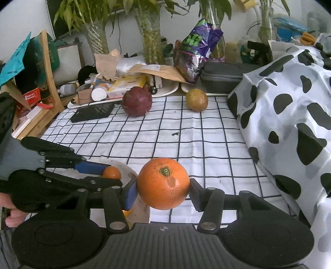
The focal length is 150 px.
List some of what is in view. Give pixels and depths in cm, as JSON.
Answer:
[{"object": "plate", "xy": [126, 167], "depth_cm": 23.5}, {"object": "cow-print cloth", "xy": [289, 107], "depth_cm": 22.4}, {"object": "yellow-brown fruit", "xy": [197, 100], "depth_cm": 34.2}, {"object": "purple bag", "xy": [198, 51], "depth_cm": 39.7}, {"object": "dark red fruit", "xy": [137, 101], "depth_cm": 34.7}, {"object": "grey case", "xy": [223, 79], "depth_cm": 35.0}]

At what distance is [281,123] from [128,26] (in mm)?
1093

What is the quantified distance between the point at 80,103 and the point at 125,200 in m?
0.492

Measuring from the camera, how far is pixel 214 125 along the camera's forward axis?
1.056 feet

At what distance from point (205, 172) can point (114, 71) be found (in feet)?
1.570

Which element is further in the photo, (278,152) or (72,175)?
(72,175)

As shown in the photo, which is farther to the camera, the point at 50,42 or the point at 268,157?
the point at 50,42

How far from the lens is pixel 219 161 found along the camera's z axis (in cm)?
25.4

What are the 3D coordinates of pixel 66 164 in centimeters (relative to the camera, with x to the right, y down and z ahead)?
(-13.4, 2.9, 18.2)

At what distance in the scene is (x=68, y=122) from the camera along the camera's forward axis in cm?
43.8

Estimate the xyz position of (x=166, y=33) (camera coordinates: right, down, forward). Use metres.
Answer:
(0.016, -0.720, 0.827)

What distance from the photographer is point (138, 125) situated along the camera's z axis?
0.364 meters

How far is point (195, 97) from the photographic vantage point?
0.342m

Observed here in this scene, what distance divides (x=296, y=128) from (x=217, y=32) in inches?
14.70

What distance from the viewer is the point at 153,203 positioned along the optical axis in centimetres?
11.6

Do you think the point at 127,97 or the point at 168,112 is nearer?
the point at 127,97

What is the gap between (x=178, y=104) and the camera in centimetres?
40.2

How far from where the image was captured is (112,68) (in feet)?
1.647
